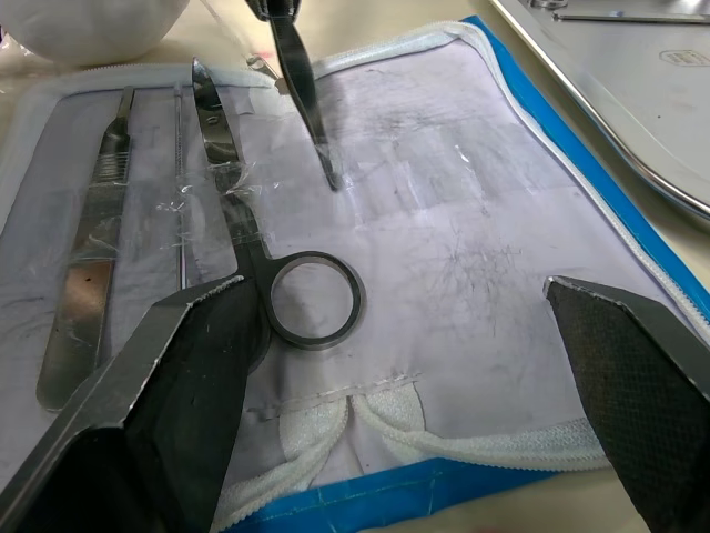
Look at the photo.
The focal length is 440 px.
Checking: how far is the surface at (58, 58) from my camera right now in meters? ~0.170 metres
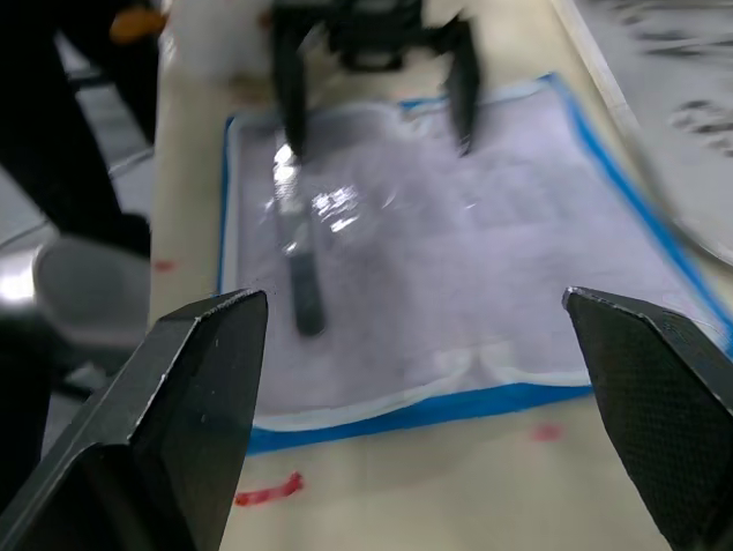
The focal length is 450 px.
Checking: how far is the surface at (448, 273) from my camera right now in meters? ~0.181 metres
